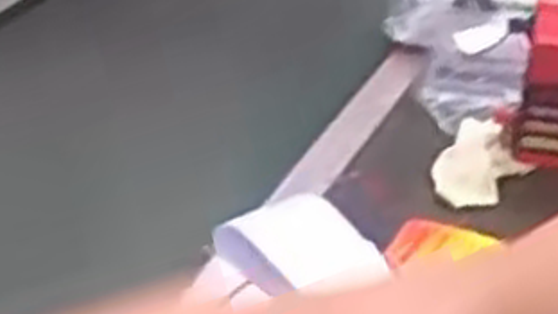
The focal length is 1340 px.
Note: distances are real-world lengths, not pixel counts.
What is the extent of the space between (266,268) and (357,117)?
10.58 inches

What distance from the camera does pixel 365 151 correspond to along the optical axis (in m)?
1.139

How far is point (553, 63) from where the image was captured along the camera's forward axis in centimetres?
105.5

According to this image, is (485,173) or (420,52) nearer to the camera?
(485,173)

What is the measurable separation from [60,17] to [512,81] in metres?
0.496

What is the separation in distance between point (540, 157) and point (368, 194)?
14.8 centimetres

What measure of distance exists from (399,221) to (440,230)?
3.8 centimetres

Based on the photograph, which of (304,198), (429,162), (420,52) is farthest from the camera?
(420,52)

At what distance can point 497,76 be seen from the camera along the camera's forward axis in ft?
3.916

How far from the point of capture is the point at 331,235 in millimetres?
1005

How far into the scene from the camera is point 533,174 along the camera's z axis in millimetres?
1089

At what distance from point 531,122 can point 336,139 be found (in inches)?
6.70

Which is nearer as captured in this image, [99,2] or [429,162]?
[429,162]

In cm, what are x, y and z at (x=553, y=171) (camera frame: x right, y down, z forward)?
(22.7, 1.2, 110.0)

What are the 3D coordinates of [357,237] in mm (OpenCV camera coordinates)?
(60, 61, 1010)

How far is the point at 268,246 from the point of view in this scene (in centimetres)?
97.2

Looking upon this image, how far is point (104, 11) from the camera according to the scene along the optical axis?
1.468 meters

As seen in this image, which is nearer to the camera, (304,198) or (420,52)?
(304,198)

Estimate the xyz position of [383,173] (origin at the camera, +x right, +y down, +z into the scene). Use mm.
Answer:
(87, 14, 1117)

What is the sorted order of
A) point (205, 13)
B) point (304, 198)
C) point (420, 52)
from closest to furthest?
point (304, 198), point (420, 52), point (205, 13)

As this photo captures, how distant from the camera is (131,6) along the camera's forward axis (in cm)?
151.3

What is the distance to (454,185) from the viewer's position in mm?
1083

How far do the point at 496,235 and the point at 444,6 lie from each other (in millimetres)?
343
